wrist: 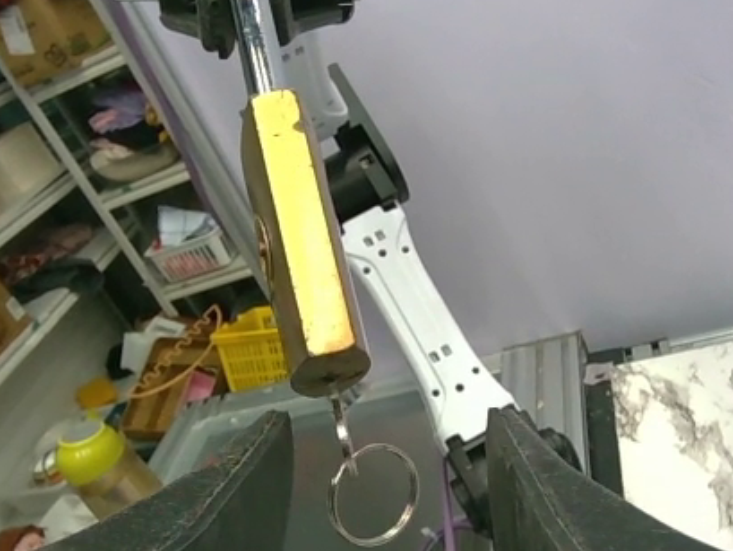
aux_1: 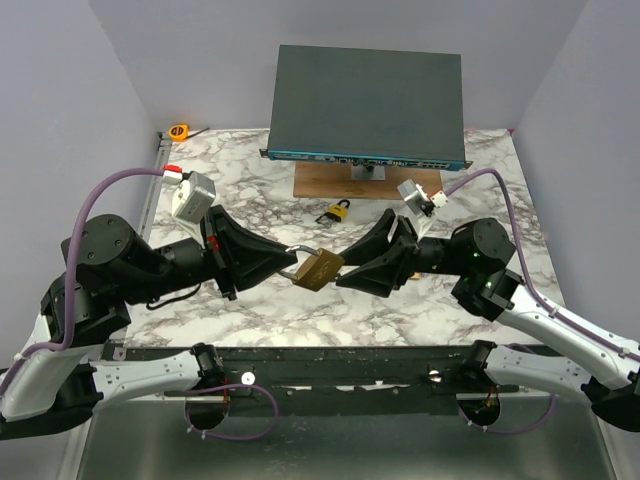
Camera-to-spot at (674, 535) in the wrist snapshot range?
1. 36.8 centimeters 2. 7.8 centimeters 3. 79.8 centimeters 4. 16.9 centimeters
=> 2. 7.8 centimeters
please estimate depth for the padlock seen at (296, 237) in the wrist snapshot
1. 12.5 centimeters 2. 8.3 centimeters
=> 1. 12.5 centimeters
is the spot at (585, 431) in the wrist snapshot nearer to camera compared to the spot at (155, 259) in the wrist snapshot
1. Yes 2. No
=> 1. Yes
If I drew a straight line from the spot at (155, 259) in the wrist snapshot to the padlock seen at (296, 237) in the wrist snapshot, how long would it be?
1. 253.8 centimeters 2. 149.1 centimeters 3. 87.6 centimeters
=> 1. 253.8 centimeters
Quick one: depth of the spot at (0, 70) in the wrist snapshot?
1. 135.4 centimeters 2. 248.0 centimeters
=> 2. 248.0 centimeters
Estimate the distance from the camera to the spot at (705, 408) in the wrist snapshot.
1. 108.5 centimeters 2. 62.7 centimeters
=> 2. 62.7 centimeters
